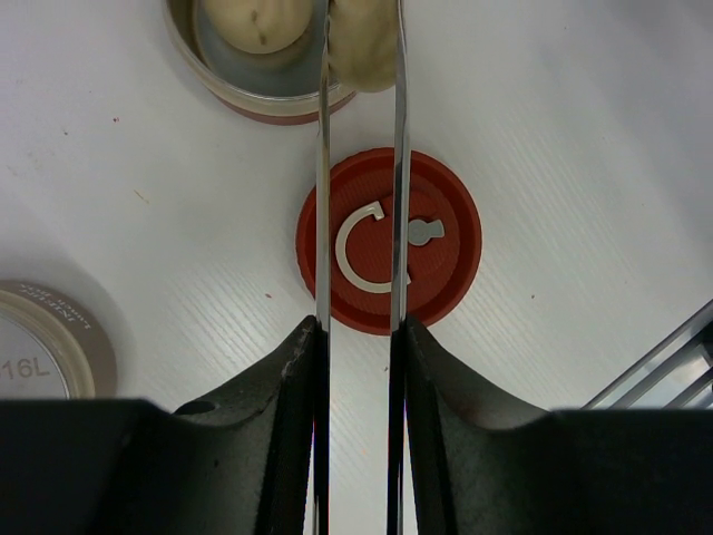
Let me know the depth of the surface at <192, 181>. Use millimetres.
265mm

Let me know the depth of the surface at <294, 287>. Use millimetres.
280mm

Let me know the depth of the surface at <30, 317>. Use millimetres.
216mm

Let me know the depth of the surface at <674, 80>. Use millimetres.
299mm

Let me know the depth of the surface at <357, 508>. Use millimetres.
303mm

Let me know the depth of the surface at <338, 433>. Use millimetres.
295mm

